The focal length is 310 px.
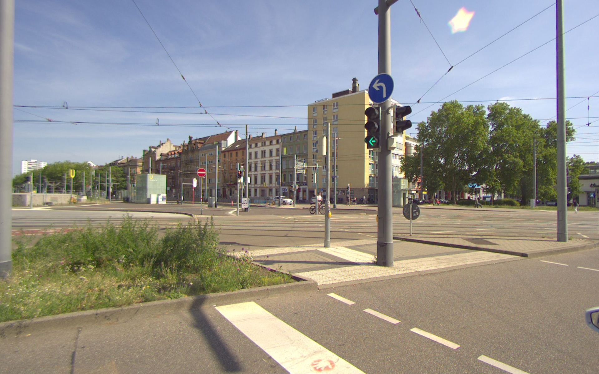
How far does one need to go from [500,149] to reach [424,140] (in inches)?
580

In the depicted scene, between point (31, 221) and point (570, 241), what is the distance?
21.7 meters

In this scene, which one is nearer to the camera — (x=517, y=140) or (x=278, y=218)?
(x=278, y=218)

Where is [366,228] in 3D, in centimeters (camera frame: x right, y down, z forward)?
(273, 161, 1302)

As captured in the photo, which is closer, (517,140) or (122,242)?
(122,242)

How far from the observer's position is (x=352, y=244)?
9.09m

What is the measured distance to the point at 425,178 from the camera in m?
59.6

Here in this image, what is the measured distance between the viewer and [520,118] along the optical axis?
61528mm

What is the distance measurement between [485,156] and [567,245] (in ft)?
181

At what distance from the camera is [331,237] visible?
419 inches

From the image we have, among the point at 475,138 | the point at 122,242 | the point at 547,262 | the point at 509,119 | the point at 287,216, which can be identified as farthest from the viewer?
the point at 509,119

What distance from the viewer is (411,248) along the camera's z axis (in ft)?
27.1

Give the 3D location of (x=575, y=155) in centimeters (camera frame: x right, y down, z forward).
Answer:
(5500, -654, 6169)

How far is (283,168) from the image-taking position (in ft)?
260

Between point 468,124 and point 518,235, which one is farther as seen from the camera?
point 468,124

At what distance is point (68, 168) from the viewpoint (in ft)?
130

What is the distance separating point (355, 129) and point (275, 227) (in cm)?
5499

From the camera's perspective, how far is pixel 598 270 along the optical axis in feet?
20.6

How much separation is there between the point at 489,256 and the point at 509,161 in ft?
191

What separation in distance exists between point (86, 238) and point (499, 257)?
8.73m

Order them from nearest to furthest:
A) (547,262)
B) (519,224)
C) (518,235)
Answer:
1. (547,262)
2. (518,235)
3. (519,224)

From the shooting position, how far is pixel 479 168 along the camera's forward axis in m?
60.0

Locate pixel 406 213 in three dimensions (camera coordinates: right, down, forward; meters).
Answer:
(3.75, 0.82, 11.01)
